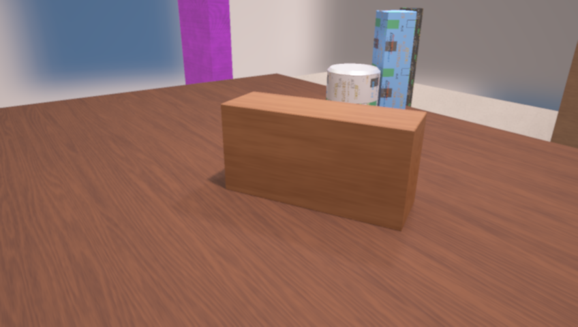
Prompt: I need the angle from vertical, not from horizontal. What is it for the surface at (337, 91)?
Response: 0 degrees

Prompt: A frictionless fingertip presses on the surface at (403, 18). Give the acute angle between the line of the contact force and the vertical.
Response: 90 degrees

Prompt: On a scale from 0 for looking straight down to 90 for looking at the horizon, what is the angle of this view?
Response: 67 degrees

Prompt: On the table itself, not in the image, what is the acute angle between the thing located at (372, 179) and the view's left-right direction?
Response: 26 degrees

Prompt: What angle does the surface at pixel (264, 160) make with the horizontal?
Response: 90 degrees

